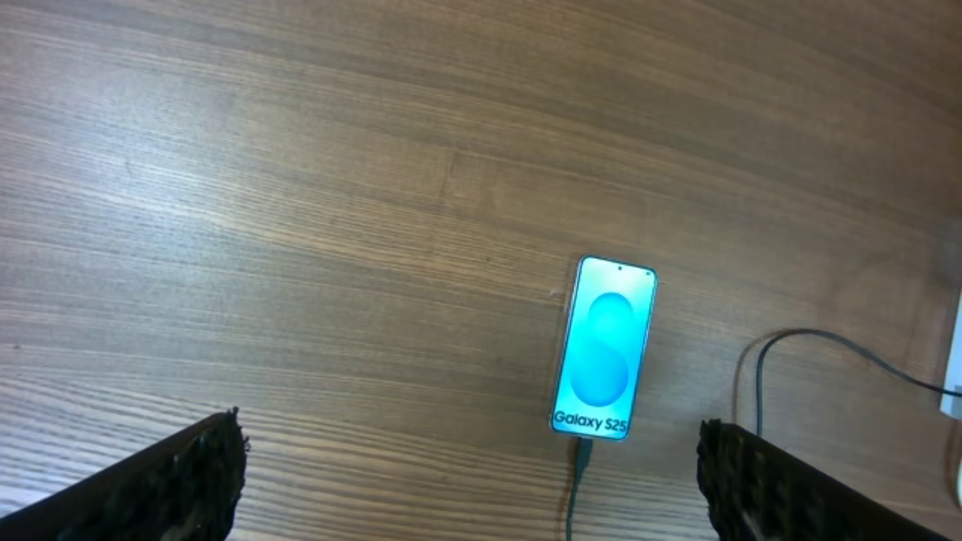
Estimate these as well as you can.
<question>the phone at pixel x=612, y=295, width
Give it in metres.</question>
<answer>Side to side, the width of the phone at pixel x=612, y=295 is about 0.069 metres.</answer>
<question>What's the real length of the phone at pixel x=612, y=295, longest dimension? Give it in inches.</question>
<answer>In the real world, the longest dimension of the phone at pixel x=612, y=295 is about 5.7 inches.</answer>
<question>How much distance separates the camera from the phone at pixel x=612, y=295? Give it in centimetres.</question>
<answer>In this image, the depth of the phone at pixel x=612, y=295 is roughly 40.2 centimetres.</answer>
